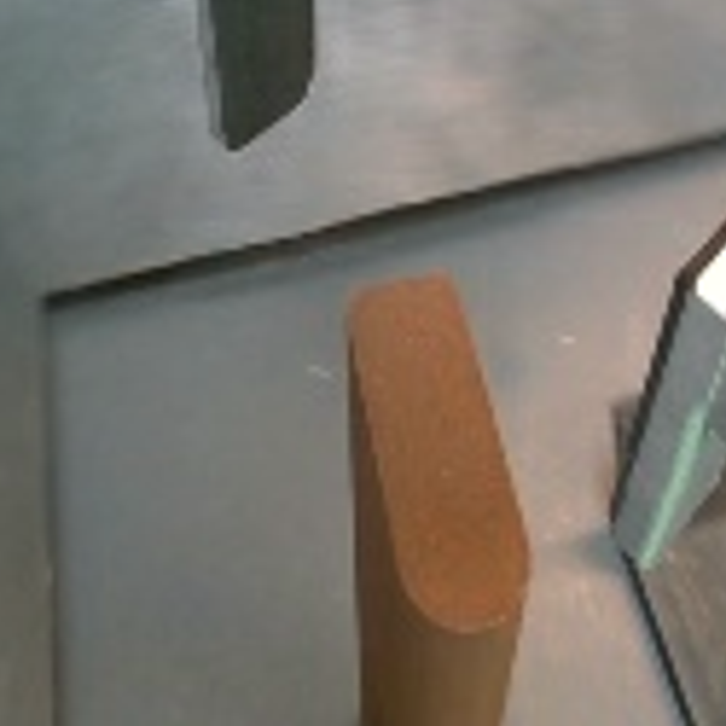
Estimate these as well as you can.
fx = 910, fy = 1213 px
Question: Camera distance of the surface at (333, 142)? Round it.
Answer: Maybe 40 cm.

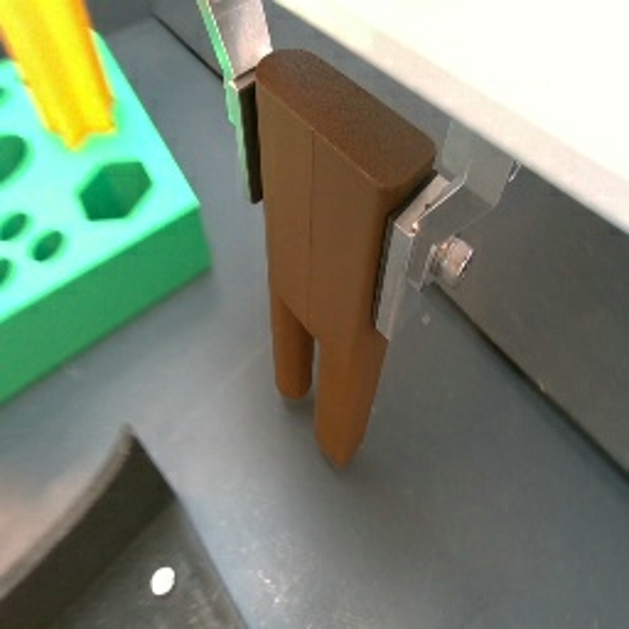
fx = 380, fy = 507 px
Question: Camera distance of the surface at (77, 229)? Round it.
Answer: Maybe 25 cm.

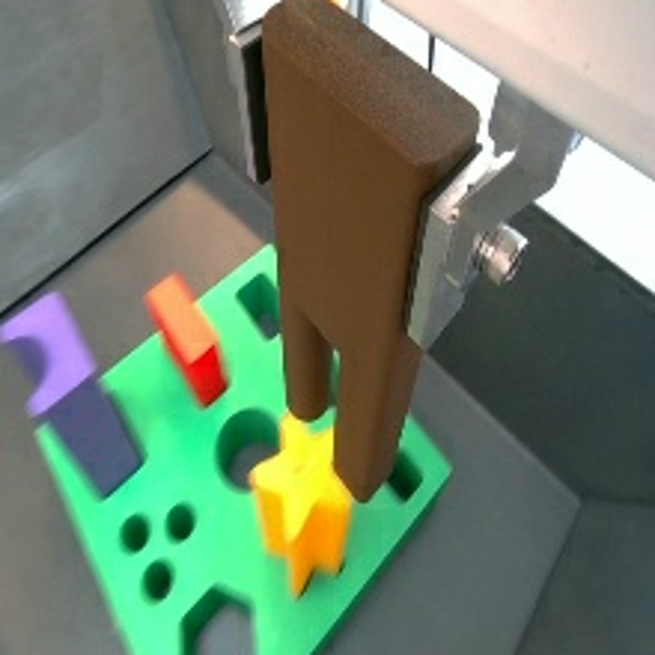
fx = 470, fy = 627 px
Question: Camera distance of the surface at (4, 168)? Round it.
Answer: Maybe 46 cm.

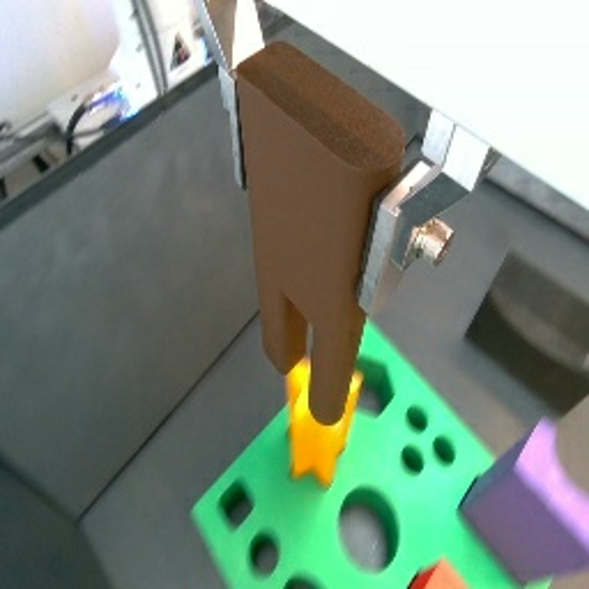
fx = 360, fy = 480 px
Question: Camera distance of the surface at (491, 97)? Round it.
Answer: Maybe 7 cm.

